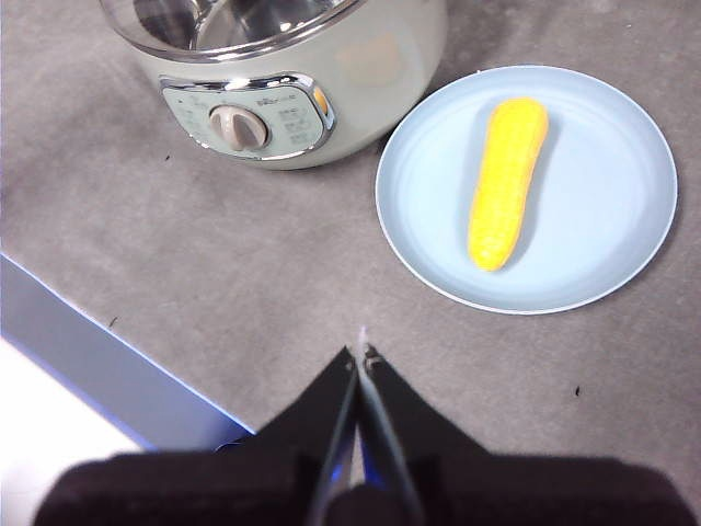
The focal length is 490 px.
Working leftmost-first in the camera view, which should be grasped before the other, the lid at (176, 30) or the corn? The lid
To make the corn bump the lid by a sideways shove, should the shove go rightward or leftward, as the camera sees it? Leftward
